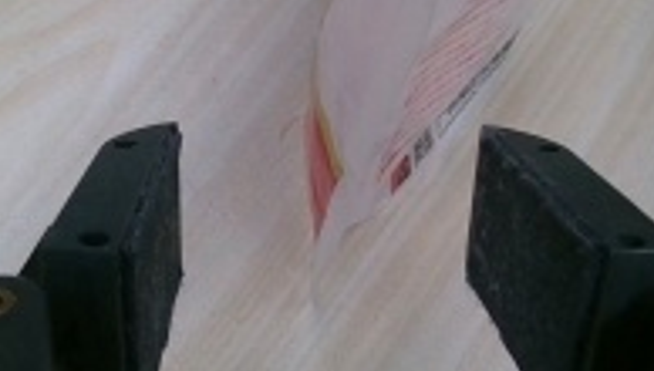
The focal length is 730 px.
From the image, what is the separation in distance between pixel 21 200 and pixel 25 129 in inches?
0.85

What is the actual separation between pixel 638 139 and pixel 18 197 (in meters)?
0.176

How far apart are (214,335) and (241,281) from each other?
1.5 centimetres

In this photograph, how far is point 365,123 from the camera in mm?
130

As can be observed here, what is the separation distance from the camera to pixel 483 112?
0.217 metres

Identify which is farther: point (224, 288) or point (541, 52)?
point (541, 52)

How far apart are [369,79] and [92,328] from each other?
67 mm

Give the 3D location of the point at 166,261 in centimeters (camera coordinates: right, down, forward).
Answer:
(-2.3, 1.1, 10.3)

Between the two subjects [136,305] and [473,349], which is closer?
[136,305]

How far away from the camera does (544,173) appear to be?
3.85 inches

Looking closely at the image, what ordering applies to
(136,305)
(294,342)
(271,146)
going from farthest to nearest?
(271,146)
(294,342)
(136,305)

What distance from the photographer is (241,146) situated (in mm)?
203

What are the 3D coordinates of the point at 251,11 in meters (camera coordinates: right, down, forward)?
(-0.024, -0.053, 0.224)

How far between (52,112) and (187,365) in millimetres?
81

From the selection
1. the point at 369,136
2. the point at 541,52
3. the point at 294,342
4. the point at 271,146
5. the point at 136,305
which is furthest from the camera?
the point at 541,52

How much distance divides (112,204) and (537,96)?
6.49 inches

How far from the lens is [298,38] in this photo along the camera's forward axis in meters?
0.222

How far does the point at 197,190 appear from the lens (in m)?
0.196

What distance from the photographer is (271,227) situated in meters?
0.194

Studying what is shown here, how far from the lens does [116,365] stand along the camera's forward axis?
0.080 meters

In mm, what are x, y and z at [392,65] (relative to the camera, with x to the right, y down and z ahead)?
(11, -20, 123)

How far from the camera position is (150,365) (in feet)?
0.288

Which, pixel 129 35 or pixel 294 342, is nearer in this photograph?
pixel 294 342
